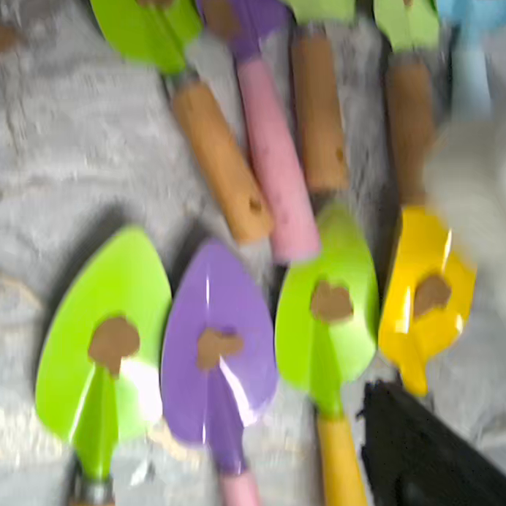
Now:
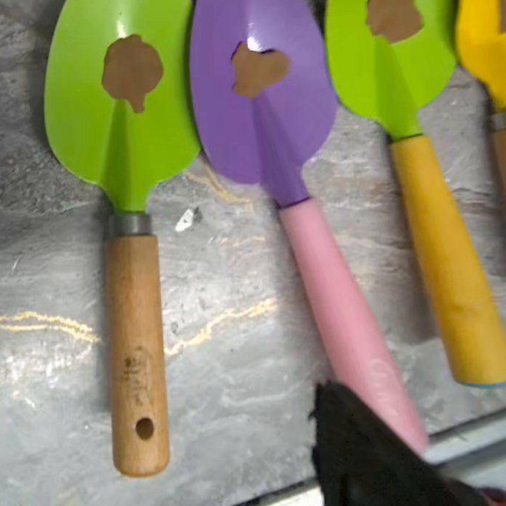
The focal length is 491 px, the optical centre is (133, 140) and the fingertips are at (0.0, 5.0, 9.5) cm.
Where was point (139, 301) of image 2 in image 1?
out of view
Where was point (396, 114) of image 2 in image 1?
[324, 389]
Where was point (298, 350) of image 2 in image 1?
out of view
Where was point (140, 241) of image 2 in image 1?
out of view
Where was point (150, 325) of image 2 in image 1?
out of view
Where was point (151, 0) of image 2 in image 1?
[138, 285]
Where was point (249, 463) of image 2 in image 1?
out of view
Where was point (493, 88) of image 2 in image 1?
[403, 370]
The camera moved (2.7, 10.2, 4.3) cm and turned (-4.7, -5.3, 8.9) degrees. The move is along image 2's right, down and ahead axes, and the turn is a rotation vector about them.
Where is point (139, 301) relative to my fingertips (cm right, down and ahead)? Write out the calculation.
Match in image 1: out of view, so can't triangulate
Estimated depth ≈ 19.1 cm
Right of the camera ≈ 0.2 cm
Down from the camera ≈ 5.9 cm
From the fingertips = (right, down, depth) - fingertips = (0.2, 5.9, 19.1) - (0.0, 5.0, 9.5) = (0.2, 0.9, 9.6) cm
Between the fingers? no
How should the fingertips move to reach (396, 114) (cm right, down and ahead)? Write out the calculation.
Match in image 1: (324, 389)
Lens distortion: small, but non-square pixels can throw off triangulation
Estimated depth ≈ 23.3 cm
Right of the camera = (x - centre x) · depth / focal length = (396 - 133) · 23.3 / 491 = 12.5 cm
Down from the camera = (y - centre y) · depth / focal length = (114 - 140) · 23.3 / 491 = -1.2 cm
From the fingertips = (right, down, depth) - fingertips = (12.5, -1.2, 23.3) - (0.0, 5.0, 9.5) = (12.5, -6.2, 13.8) cm
Between the fingers? no
